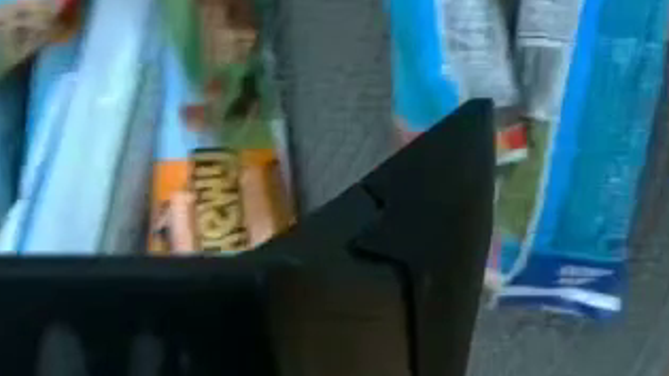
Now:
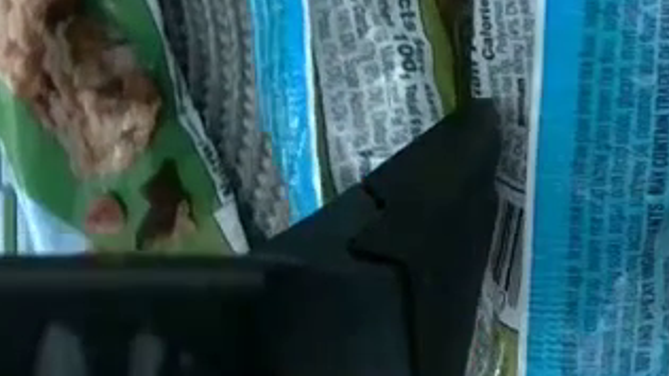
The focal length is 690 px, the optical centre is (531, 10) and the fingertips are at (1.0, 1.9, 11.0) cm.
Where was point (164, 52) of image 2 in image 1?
[266, 3]
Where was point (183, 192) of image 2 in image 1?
[257, 94]
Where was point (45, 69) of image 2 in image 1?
out of view
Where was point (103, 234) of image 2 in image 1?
[210, 100]
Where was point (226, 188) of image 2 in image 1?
[281, 105]
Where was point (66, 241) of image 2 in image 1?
[189, 96]
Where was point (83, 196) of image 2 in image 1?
[205, 71]
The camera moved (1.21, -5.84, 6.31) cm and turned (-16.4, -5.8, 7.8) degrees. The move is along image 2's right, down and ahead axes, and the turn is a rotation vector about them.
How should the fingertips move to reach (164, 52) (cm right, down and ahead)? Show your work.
Match in image 1: (266, 3)
Lens distortion: small
Without the rotation = (266, 3) rotated by (16.4, 5.8, -7.8) degrees = (323, -164)
Parallax in y = -164 − 52 = -216 px
Pixels from centre = -164 − 10 = -174 px
Depth = (focal length × move down − pixels from centre × move ahead) ÷ parallax = (690 × (-5.84) − (-174) × 6.31) ÷ (-216) = (-4029.6 − (-1097.94)) ÷ (-216) = -2931.66 ÷ (-216) = 13.6 cm
Right of the camera = (x − centre x) × depth ÷ focal length = (164 − 531) × 13.6 ÷ 690 = -7.2 cm
Down from the camera = (y − centre y) × depth ÷ focal length = (52 − 10) × 13.6 ÷ 690 = 0.8 cm
Offset = (right, down, depth) − fingertips = (-7.2, 0.8, 13.6) − (1.0, 1.9, 11.0) = (-8.2, -1.1, 2.6) cm
Between the fingers? no
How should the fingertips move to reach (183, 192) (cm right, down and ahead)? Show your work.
Match in image 1: (257, 94)
Lens distortion: small
Without the rotation = (257, 94) rotated by (16.4, 5.8, -7.8) degrees = (335, -73)
Parallax in y = -73 − 192 = -265 px
Pixels from centre = -73 − 10 = -83 px
Depth = (focal length × move down − pixels from centre × move ahead) ÷ parallax = (690 × (-5.84) − (-83) × 6.31) ÷ (-265) = (-4029.6 − (-523.73)) ÷ (-265) = -3505.87 ÷ (-265) = 13.2 cm
Right of the camera = (x − centre x) × depth ÷ focal length = (183 − 531) × 13.2 ÷ 690 = -6.7 cm
Down from the camera = (y − centre y) × depth ÷ focal length = (192 − 10) × 13.2 ÷ 690 = 3.5 cm
Offset = (right, down, depth) − fingertips = (-6.7, 3.5, 13.2) − (1.0, 1.9, 11.0) = (-7.7, 1.6, 2.2) cm
Between the fingers? no
